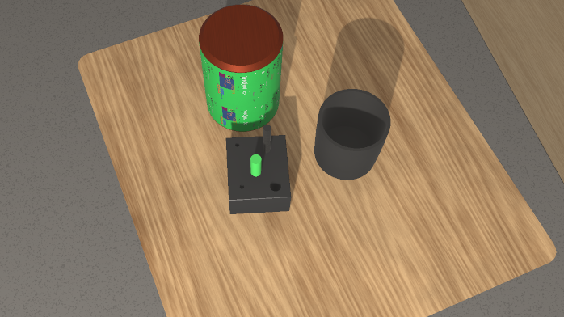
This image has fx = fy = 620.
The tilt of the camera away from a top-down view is 27°.
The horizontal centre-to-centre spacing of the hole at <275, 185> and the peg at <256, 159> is 2 centimetres.
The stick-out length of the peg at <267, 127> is 4 centimetres.
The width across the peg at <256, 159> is 1 centimetre.
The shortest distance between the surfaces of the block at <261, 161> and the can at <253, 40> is 2 centimetres.
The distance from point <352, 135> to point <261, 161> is 12 centimetres.
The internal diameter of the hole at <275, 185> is 1 centimetre.
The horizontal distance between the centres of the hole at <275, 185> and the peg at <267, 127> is 4 centimetres.
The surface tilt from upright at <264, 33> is 90°.
